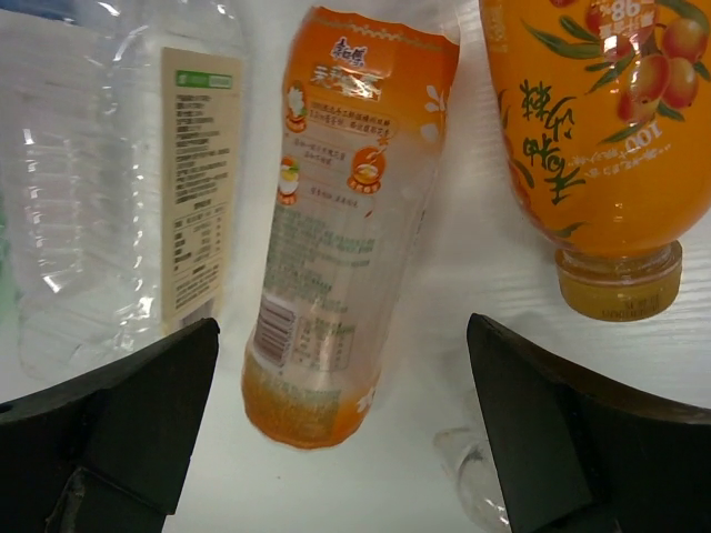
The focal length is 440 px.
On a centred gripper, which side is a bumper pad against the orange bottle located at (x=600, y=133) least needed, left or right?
Left
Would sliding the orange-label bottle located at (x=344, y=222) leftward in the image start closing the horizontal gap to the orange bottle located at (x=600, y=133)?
No
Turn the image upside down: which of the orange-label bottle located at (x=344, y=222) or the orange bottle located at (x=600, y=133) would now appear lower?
The orange bottle
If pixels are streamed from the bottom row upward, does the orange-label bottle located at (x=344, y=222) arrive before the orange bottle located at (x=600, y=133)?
Yes
